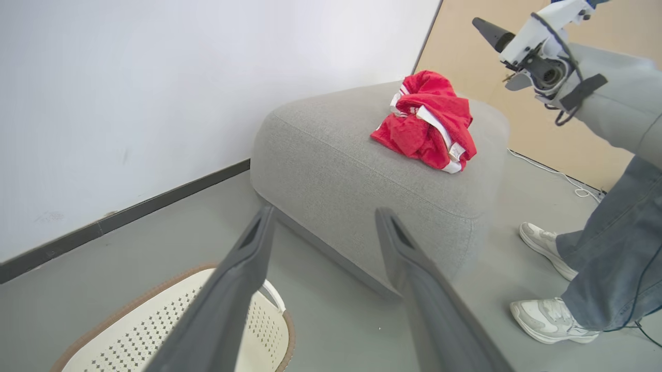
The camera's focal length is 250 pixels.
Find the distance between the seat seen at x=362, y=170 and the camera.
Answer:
48.7 cm
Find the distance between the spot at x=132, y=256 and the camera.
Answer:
58.4 cm
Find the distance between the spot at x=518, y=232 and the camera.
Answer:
101.9 cm
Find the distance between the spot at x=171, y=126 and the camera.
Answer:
62.0 cm
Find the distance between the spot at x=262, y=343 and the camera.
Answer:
46.7 cm
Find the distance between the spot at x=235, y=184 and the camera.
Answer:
85.4 cm
